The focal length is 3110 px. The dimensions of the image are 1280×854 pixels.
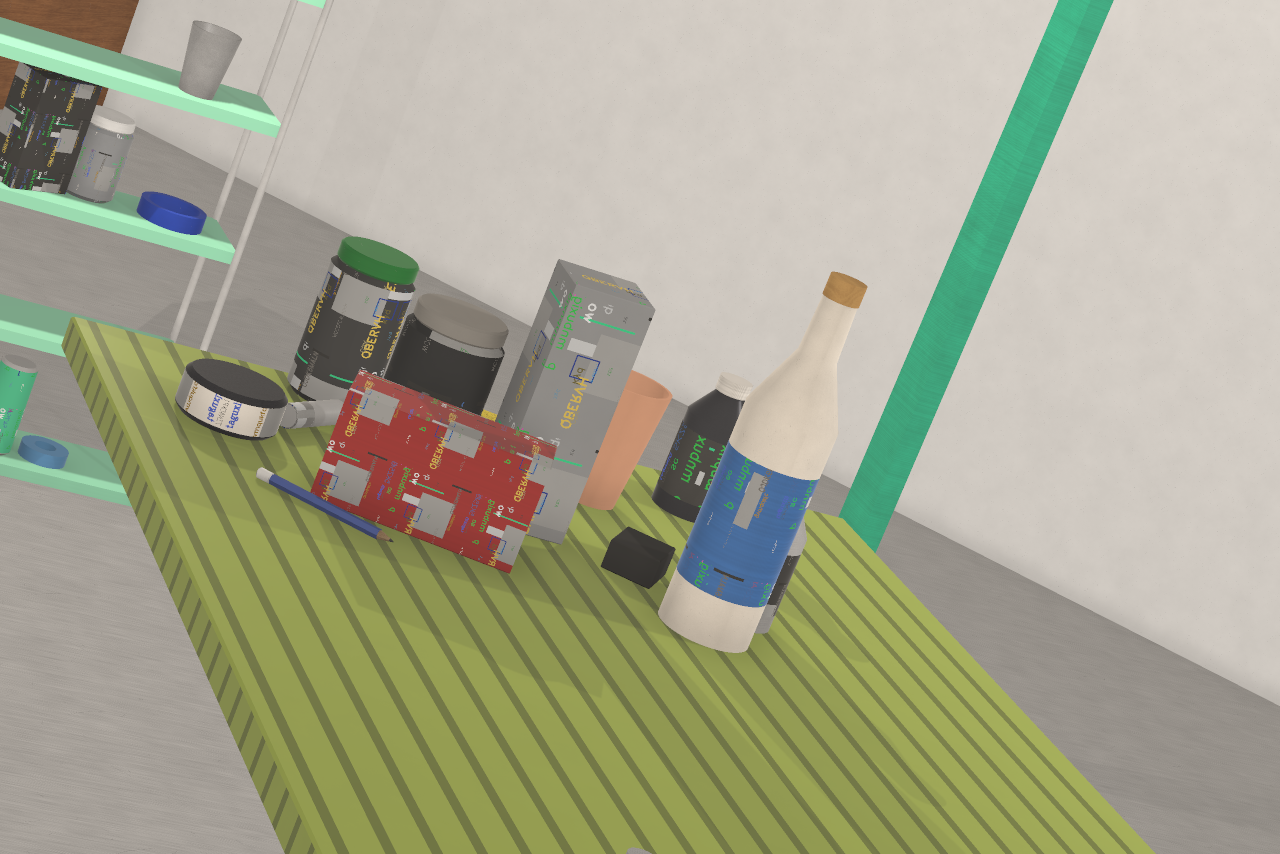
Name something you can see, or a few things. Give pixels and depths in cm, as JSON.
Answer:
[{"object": "block", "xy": [638, 557], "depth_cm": 247.0}, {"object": "pencil", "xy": [321, 504], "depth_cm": 234.7}]

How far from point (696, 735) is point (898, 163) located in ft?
12.321

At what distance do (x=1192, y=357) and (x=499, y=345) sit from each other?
3403mm

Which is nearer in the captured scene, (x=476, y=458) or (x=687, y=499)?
(x=476, y=458)

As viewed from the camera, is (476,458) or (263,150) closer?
(476,458)

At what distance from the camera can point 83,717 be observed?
3.660 metres

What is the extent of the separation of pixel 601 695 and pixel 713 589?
0.206 m

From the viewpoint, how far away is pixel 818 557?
8.985 feet

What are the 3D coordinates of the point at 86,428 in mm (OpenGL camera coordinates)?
(-823, -2, -4621)

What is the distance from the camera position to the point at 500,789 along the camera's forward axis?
6.490 ft

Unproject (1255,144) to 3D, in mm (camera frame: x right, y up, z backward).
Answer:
(1108, 508, -5592)

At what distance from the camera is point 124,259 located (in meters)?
5.546

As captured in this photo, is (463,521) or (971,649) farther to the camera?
(971,649)

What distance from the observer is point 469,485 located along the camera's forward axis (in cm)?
236.2

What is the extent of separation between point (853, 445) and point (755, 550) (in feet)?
11.795

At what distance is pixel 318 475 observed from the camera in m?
2.365

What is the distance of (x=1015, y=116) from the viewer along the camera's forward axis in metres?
4.396

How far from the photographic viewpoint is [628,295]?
2450 mm
